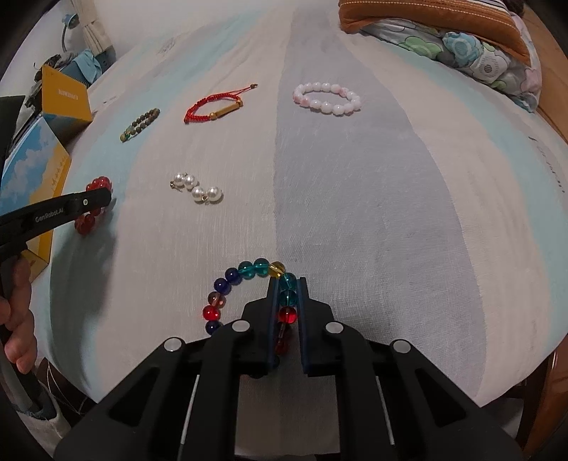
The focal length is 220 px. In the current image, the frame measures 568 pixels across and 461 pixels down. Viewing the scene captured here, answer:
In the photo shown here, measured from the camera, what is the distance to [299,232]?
0.461ft

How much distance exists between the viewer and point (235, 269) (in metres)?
0.127

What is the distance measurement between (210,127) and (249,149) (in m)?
0.064

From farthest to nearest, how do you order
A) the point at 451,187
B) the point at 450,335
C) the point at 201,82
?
the point at 201,82, the point at 451,187, the point at 450,335

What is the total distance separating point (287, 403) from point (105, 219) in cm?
22.0

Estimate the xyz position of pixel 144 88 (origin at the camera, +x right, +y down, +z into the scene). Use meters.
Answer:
(-0.335, -0.328, 0.339)

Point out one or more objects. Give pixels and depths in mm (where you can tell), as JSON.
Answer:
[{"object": "bed", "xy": [391, 213], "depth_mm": 143}, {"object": "colorful bracelet", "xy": [249, 294]}]

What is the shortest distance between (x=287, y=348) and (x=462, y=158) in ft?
0.789

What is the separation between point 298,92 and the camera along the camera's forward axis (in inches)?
8.35

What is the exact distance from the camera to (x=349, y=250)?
0.435 ft

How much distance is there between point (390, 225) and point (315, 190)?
0.193 ft

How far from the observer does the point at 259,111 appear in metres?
0.208

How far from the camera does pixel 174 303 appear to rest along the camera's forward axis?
4.80 inches

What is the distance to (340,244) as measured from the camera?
135 mm

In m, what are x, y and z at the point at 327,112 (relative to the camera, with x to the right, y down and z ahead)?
(0.040, -0.123, 0.201)

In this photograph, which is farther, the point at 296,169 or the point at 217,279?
the point at 296,169

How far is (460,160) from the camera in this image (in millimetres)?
168

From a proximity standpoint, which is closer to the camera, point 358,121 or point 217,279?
point 217,279
